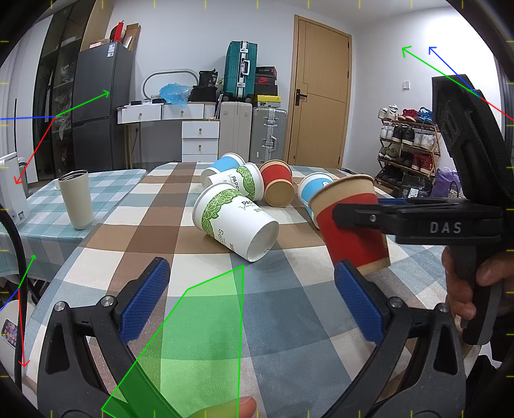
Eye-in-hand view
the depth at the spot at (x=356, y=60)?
Close to 9.0 feet.

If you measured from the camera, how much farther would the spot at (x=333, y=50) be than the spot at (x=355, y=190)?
Around 8.1 feet, I think.

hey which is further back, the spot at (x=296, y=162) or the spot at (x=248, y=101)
The spot at (x=296, y=162) is the more distant one.

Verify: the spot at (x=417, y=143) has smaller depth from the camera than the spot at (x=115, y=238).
No

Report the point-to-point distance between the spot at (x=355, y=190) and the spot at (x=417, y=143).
8.0 feet or so.

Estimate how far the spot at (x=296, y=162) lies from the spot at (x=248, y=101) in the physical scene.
Approximately 5.2 feet.

